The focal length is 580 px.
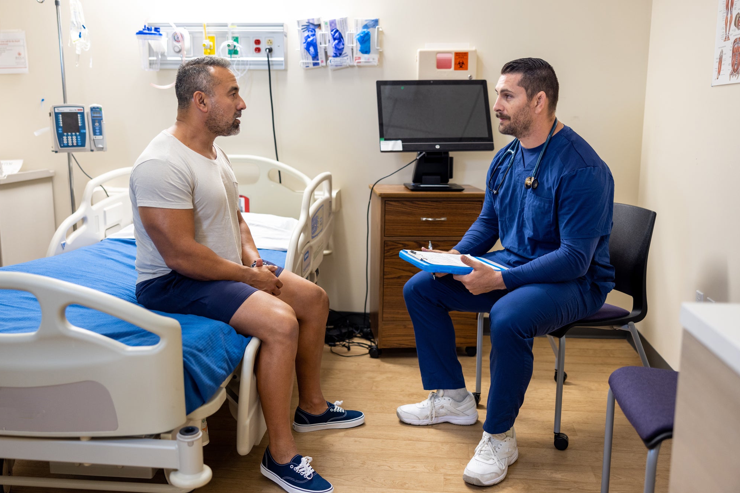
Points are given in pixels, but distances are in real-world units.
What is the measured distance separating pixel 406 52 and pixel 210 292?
6.05 feet

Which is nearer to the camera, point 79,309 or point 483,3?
point 79,309

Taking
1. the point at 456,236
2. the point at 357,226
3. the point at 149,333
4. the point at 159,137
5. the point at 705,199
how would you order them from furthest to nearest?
1. the point at 357,226
2. the point at 456,236
3. the point at 705,199
4. the point at 159,137
5. the point at 149,333

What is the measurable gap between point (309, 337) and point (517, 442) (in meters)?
0.83

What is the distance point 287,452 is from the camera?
1.77 metres

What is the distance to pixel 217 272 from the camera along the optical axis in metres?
1.80

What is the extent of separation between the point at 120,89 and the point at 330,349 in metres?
1.80

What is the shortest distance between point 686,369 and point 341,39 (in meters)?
2.55

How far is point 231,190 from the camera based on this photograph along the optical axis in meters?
2.02

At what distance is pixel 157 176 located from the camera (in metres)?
1.69

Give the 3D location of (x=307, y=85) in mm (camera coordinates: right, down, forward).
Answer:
(-335, -860, 3109)

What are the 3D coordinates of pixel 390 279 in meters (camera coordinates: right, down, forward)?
(0.10, 0.16, 2.78)

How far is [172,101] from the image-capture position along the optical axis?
3.14 metres

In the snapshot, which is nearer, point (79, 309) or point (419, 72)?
point (79, 309)

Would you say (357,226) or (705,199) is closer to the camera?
(705,199)

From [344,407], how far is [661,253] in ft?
5.33

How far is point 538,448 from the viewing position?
2.03 meters

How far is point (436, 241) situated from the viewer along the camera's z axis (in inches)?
108

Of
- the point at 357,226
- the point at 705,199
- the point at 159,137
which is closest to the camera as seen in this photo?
the point at 159,137

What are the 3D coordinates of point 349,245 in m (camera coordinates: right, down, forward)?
(-0.11, -0.01, 3.27)

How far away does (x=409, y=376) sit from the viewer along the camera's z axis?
2653mm

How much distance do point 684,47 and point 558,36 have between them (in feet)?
2.17

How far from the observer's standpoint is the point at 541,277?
6.11 feet
